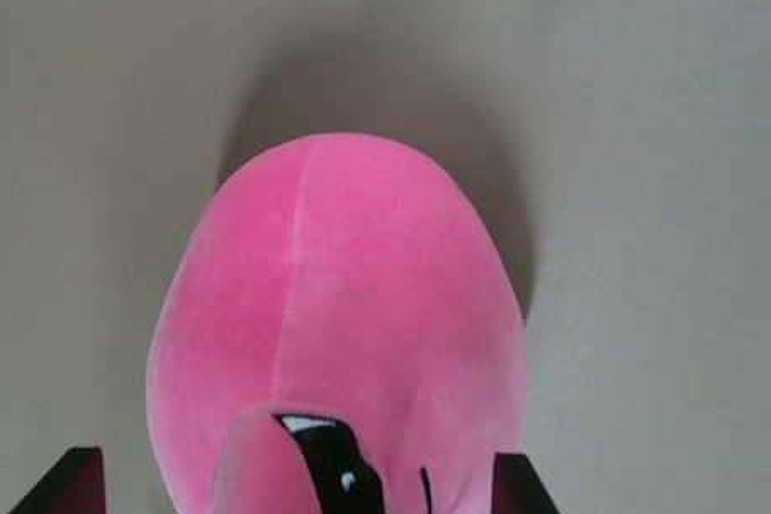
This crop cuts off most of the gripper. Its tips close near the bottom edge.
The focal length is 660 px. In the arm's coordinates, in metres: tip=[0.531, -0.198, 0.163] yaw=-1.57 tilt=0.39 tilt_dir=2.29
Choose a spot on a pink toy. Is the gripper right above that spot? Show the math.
Pink toy: pixel (338, 357)
Going straight down, the gripper lands at: (300, 493)
Offset right in the image ≈ 0.007 m
Offset up in the image ≈ 0.034 m
Image right, in the arm's axes = (cos(yaw), sin(yaw)) = (cos(-1.57), sin(-1.57)) = (0.001, -1.000)
Image up, in the arm's axes = (-sin(yaw), cos(yaw)) = (1.000, 0.001)
Move = offset right × image right + offset up × image up = 0.007 × (0.001, -1.000) + 0.034 × (1.000, 0.001) = (0.034, -0.007) m
Target = tip + move = (0.531, -0.198) + (0.034, -0.007) = (0.565, -0.205) m
Length of the move = √(0.034² + (-0.007)²) = 0.035 m
Lined up (within 0.02 m)? 0.035 ≥ 0.02, so no
